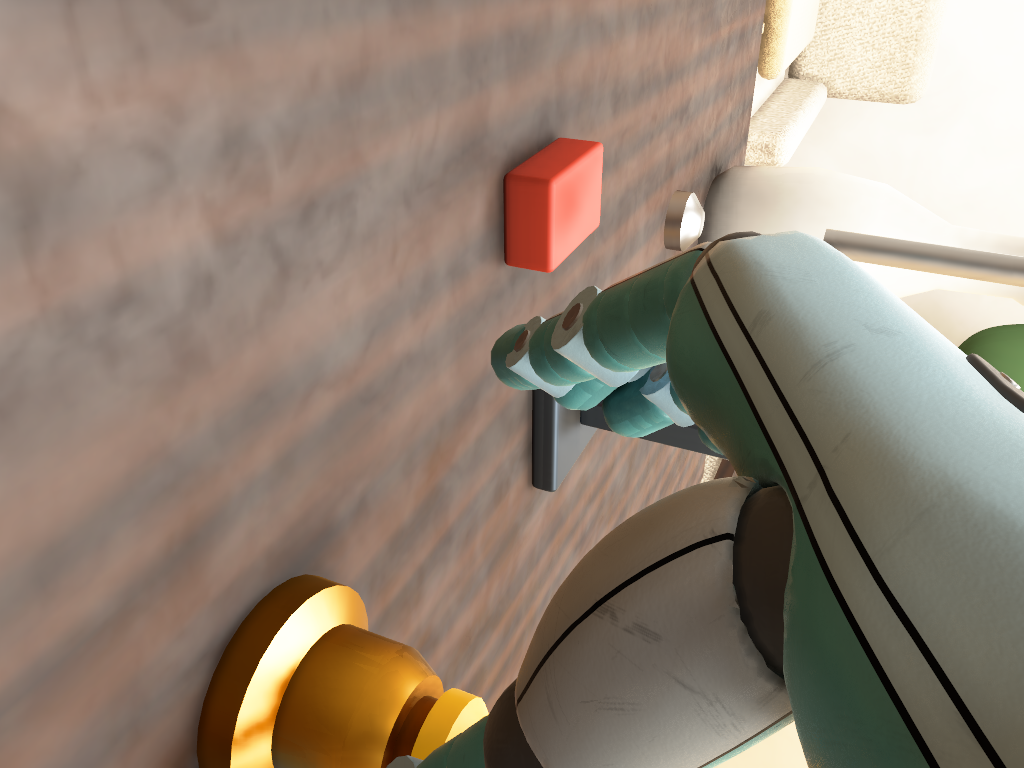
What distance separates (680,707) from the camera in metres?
0.098

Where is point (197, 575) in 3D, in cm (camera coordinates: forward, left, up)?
(34.7, 12.4, -7.6)

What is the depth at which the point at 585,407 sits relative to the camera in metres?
0.229

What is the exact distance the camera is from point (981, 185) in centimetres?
411.0

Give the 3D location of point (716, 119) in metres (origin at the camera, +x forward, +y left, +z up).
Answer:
(1.045, -0.243, 0.314)

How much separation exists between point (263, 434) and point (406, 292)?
119 mm

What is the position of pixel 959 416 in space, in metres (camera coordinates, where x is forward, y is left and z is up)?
(0.090, -0.046, -0.003)

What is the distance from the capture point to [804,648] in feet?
0.274

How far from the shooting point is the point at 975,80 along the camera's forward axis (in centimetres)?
391.9

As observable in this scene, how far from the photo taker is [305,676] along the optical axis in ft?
1.239

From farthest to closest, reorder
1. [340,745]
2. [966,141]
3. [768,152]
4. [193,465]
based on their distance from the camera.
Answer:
1. [966,141]
2. [768,152]
3. [340,745]
4. [193,465]

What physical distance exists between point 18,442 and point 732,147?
1067 mm

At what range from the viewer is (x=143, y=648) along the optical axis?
0.328 metres

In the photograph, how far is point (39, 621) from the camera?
280 millimetres

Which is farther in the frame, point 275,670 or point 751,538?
point 275,670

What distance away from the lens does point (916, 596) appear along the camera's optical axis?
76 millimetres

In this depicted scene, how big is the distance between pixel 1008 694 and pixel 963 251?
1.540 feet

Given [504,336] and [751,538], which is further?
[504,336]

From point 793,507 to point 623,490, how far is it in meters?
0.930

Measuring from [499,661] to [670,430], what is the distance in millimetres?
239

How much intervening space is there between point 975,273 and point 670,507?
1.458 ft

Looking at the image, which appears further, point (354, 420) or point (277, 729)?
point (354, 420)

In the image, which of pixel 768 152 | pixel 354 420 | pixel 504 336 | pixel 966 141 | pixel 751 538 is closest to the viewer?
pixel 751 538
